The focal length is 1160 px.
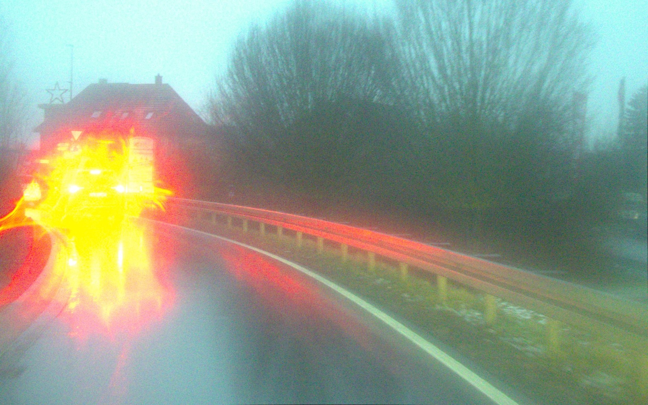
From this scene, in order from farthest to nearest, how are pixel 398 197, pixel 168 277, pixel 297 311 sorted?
pixel 168 277
pixel 398 197
pixel 297 311

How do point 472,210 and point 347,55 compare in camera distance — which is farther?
point 347,55

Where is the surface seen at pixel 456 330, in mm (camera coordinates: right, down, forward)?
(1360, 1318, 11656)

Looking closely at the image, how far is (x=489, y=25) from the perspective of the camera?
73.0 feet

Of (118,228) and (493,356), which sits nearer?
(493,356)

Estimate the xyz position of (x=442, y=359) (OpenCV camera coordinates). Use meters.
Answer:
(1.05, 1.39, 10.02)

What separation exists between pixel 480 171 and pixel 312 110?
1086 centimetres

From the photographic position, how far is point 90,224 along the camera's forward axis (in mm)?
35134

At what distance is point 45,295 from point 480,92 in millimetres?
12202

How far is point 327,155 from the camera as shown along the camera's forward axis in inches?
1384

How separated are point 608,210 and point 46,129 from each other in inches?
1301

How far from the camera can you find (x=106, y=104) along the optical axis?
61.4 meters

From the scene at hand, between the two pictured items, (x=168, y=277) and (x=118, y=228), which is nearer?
(x=118, y=228)

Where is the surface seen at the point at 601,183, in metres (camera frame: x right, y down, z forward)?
(9.12, -0.48, 37.76)

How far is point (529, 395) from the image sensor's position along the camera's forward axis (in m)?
8.33

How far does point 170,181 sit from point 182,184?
10.1ft

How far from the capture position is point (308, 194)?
3543 cm

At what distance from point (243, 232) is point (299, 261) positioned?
1138 centimetres

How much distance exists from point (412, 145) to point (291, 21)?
11.3 meters

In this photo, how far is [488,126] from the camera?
77.8 ft

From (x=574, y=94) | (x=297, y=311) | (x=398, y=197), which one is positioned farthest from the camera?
(x=398, y=197)

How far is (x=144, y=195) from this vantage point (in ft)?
139

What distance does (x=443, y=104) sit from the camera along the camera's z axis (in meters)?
24.6
